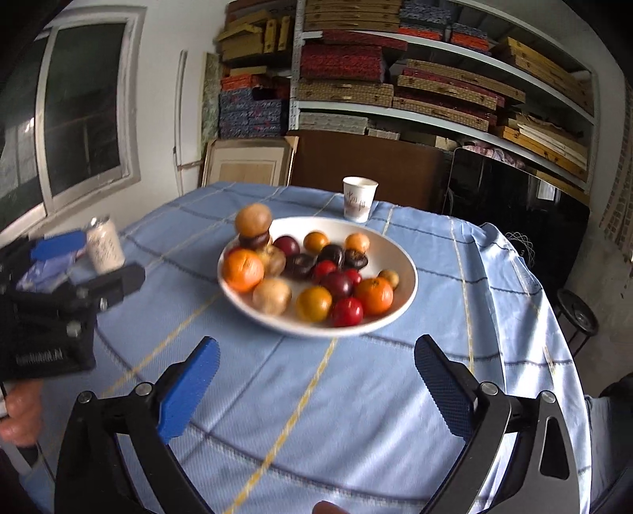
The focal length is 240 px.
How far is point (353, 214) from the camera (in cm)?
50.5
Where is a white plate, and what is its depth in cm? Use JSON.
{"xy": [385, 254], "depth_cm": 36.3}
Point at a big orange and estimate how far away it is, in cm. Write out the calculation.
Position in the image: (242, 268)
Edge pixels: (230, 252), (254, 286)
Apparent span = √((254 - 230)² + (286 - 252)²) = 42 px
Real span ≈ 4.7 cm
Depth = focal length · real span / apparent span = 240 · 4.7 / 42 = 26.9 cm
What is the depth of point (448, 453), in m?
0.141
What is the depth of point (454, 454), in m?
0.138
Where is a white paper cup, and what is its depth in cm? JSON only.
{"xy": [359, 189], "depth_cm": 46.8}
